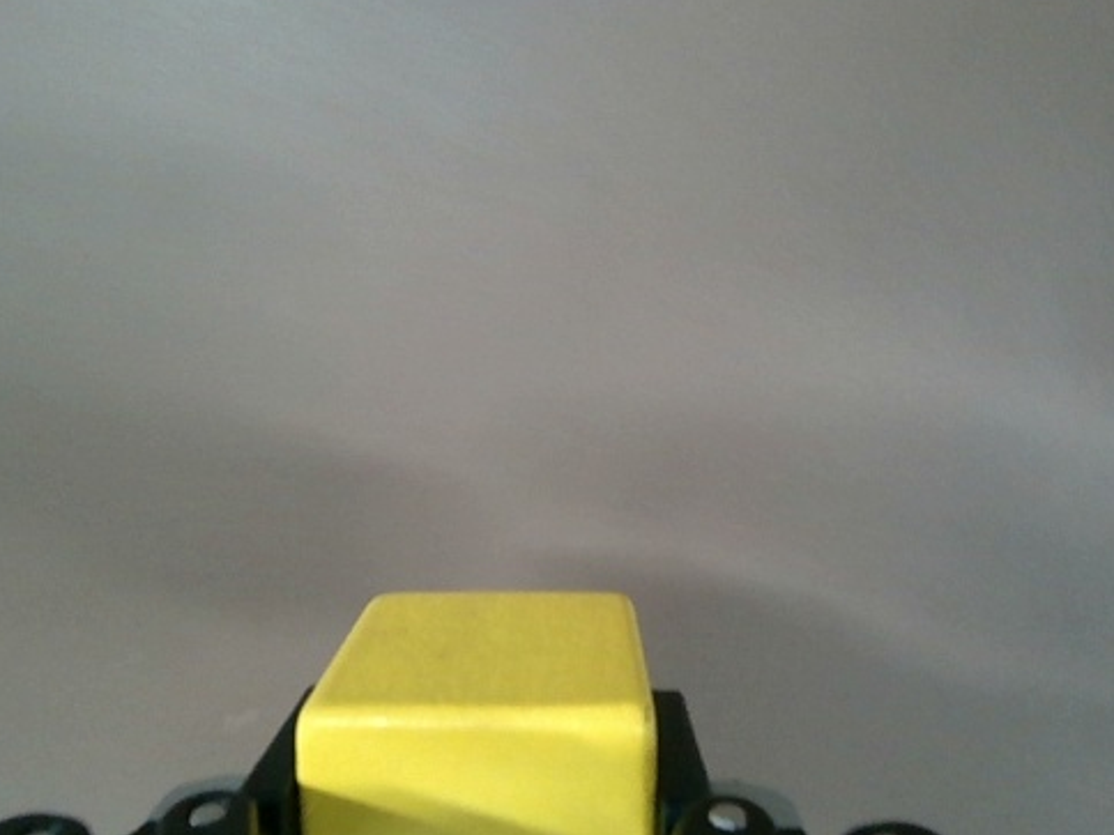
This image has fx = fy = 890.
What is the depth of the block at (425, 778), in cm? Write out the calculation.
Actual size ~ 4.8 cm
Edge pixels: (298, 778), (654, 778)
Size in the image = 654 - 298 = 356 px
Distance from the camera = focal length * actual size / size in the image = 890 * 4.8 / 356 = 12.0 cm
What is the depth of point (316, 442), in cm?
25.9
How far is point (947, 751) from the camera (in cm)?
26.7
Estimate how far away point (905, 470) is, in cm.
25.1
